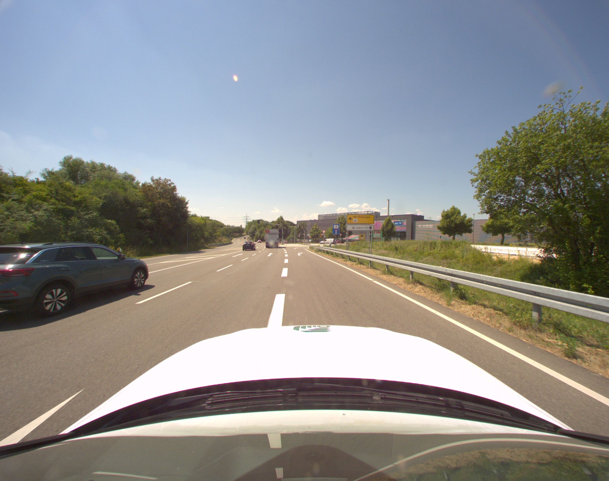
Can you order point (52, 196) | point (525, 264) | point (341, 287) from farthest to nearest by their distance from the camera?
point (52, 196) > point (525, 264) > point (341, 287)

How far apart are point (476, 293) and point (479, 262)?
40.9ft

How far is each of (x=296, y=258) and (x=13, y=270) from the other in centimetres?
1567

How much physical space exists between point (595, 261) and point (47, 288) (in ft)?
55.5

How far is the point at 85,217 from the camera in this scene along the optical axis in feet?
69.4

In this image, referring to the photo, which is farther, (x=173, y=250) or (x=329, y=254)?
(x=173, y=250)

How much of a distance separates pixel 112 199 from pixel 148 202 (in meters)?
6.01

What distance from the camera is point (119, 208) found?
25.2 metres

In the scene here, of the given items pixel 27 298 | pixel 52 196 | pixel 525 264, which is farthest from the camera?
pixel 52 196

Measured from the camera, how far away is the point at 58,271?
501 centimetres

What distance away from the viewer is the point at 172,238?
3637 cm

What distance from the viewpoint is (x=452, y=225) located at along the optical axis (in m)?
59.3

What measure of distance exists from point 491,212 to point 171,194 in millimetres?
36969

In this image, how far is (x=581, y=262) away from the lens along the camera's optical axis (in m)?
8.99

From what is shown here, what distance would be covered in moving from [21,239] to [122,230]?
10.4m

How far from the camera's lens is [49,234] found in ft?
58.4

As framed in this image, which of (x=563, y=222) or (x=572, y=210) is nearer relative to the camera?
(x=572, y=210)

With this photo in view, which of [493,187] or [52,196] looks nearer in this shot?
[493,187]

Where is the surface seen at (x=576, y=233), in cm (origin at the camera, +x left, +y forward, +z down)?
(-1078, 918, -21)

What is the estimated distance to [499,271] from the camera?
1377 centimetres

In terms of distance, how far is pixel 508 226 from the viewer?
10314mm

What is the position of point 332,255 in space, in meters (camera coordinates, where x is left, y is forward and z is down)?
(-2.06, 20.04, 1.45)

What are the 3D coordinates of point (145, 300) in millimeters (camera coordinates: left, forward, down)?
(4311, 6009, 1593)
